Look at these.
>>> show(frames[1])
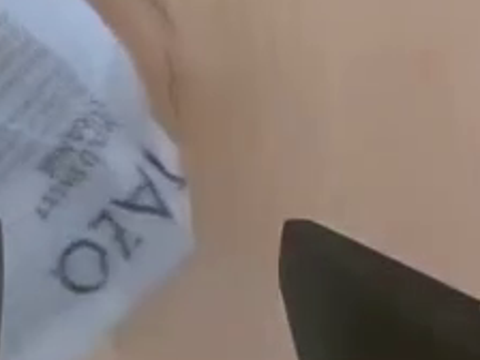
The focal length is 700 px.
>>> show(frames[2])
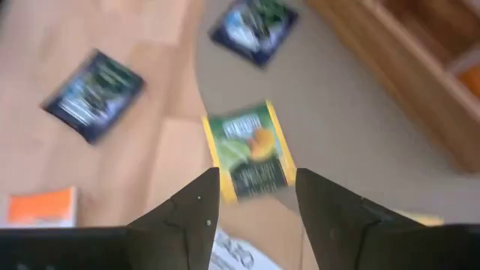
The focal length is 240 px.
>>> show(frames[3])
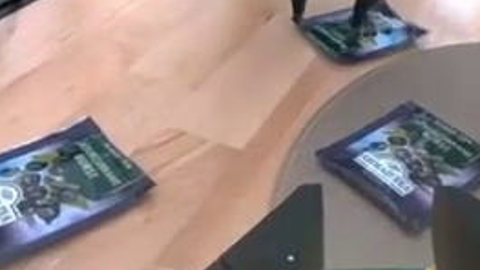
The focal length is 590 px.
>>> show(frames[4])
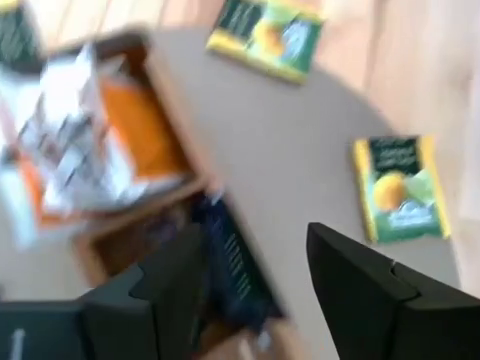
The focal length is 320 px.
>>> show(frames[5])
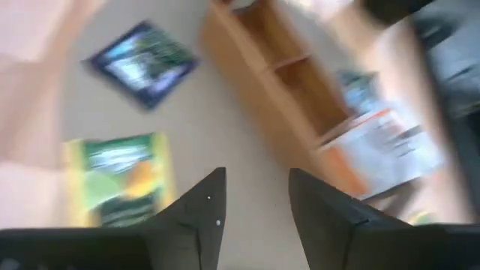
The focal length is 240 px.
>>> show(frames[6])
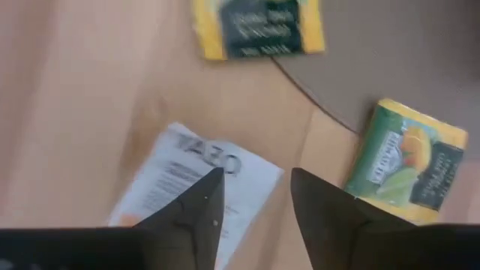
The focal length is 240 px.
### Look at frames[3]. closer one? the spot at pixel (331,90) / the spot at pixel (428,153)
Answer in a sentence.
The spot at pixel (428,153) sits closer.

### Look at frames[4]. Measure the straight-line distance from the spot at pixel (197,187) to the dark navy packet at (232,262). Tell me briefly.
Roughly 4.1 centimeters in a straight line.

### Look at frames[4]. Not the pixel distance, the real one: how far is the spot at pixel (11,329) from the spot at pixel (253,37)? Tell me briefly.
About 23.7 centimeters, straight-line.

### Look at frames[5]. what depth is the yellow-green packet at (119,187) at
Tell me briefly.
17.2 centimeters, roughly.

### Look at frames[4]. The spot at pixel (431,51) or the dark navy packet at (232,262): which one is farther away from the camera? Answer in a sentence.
I'd go with the spot at pixel (431,51).

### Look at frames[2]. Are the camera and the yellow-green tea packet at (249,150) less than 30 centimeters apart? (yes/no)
Yes.

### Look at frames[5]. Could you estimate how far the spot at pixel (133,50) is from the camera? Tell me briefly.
About 21.7 centimeters.

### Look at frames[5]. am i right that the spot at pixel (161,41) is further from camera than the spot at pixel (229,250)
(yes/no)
Yes.

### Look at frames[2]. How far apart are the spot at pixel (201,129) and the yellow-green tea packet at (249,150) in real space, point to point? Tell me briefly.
About 4.9 centimeters apart.

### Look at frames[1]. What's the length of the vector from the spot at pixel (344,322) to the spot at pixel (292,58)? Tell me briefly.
roughly 5.6 centimeters

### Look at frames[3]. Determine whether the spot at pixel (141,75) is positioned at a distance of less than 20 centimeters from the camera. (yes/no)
No.

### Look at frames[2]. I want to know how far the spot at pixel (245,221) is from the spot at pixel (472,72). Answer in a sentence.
I get 24.3 centimeters.

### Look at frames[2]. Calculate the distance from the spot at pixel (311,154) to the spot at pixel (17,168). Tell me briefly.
Looks like 26.1 centimeters.

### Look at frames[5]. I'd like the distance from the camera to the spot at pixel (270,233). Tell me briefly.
About 21.0 centimeters.

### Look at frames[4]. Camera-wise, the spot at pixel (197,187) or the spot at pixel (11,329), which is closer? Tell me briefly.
Looks like the spot at pixel (11,329).

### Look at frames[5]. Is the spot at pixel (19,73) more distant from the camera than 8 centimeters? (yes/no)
Yes.

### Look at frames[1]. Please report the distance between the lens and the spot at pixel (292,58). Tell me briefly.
Estimated at 13.2 centimeters.

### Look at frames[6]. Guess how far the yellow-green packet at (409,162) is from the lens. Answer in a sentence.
Its depth is about 15.0 centimeters.

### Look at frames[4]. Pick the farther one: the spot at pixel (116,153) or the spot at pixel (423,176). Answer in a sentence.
My answer is the spot at pixel (423,176).

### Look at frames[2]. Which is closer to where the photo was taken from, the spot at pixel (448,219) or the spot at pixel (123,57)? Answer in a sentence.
Pretty sure it's the spot at pixel (448,219).

